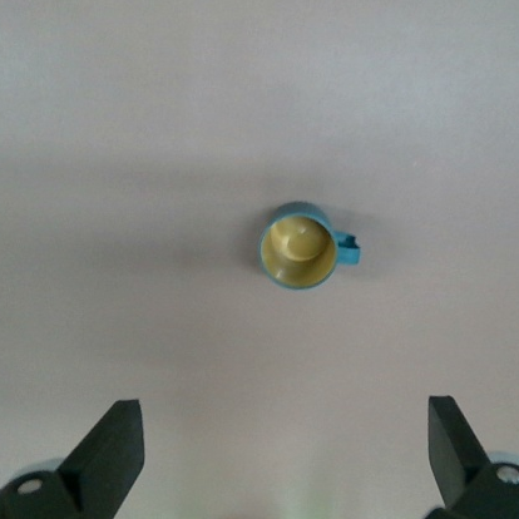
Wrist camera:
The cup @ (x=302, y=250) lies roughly 41.7 centimeters from the fingertips.
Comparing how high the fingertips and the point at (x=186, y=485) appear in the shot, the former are higher.
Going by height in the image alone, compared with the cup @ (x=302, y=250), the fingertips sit lower.
